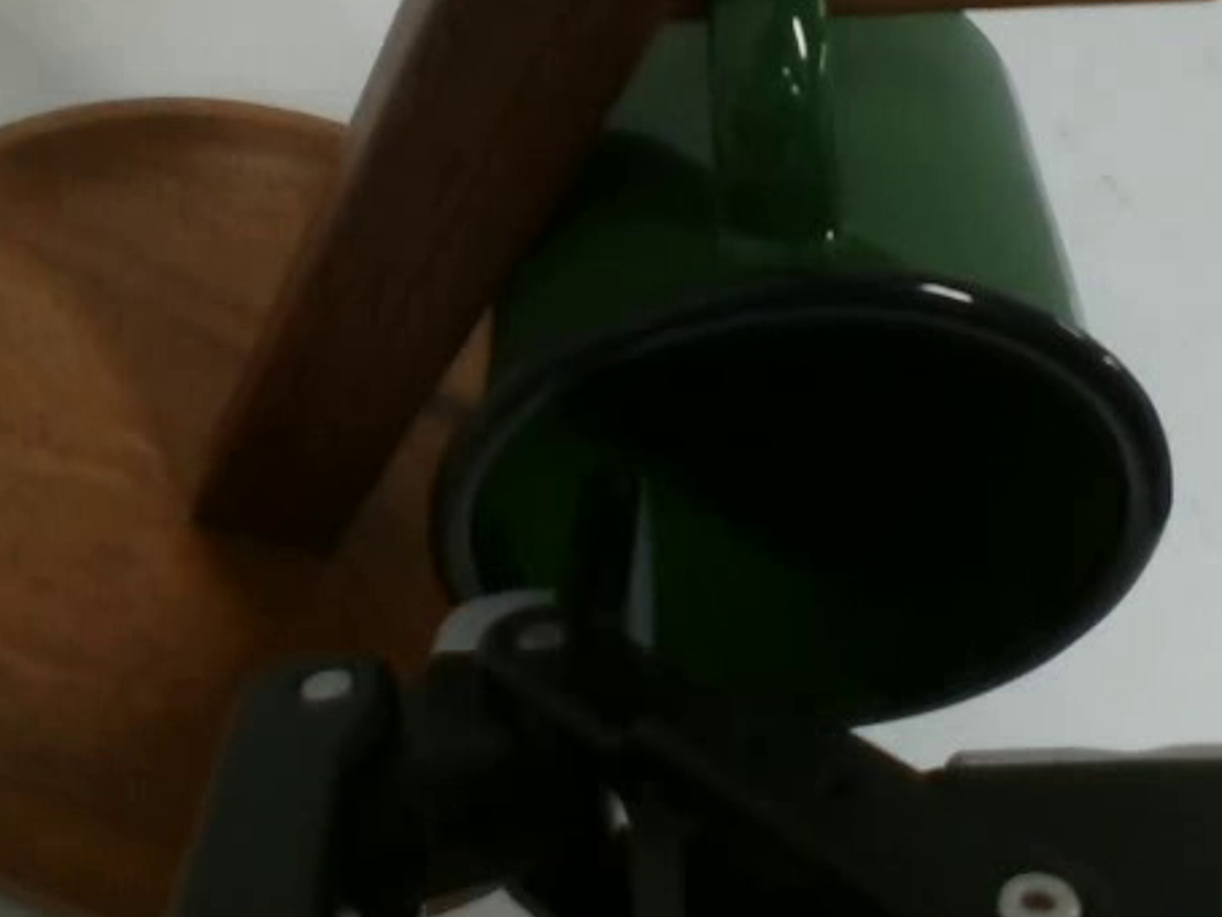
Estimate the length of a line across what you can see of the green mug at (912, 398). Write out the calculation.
Actual span ≈ 8.4 cm
Edges: (573, 193), (1154, 545)
Apparent span = √((1154 - 573)² + (545 - 193)²) = 679 px
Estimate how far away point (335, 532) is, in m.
0.242
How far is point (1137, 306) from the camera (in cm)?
42.1
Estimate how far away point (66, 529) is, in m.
0.233
